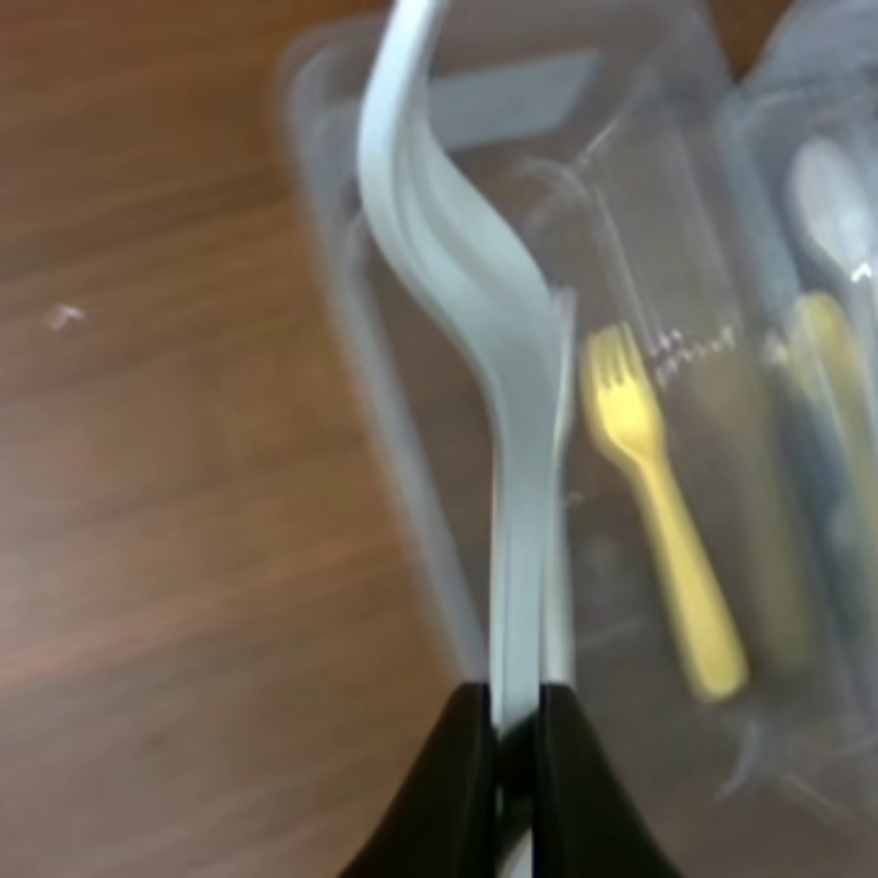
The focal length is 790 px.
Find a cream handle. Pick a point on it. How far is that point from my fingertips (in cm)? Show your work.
Where the fingertips would meet: pixel (513, 721), depth: about 9.5 cm
Cream handle: pixel (696, 601), depth: about 33.2 cm
Ahead = object depth - fingertip depth = 33.2 - 9.5 = 23.7 cm
Right of the fingertips: about 7.4 cm
Down from the fingertips: about 3.3 cm
Distance = sqrt(ahead^2 + right^2 + down^2) = sqrt(23.7^2 + 7.4^2 + 3.3^2) = 25.0 cm
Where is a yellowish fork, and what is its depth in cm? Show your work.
Pixel: (620, 393)
Opposite edges: (595, 335), (722, 699)
Size in the image = sqrt((722 - 595)^2 + (699 - 335)^2) = 386 px
Actual size: about 16.2 cm
Distance from the camera = focal length * actual size / size in the image = 790 * 16.2 / 386 = 33.2 cm
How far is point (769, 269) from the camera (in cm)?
35.1
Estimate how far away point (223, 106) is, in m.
0.305
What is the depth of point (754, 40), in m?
0.355
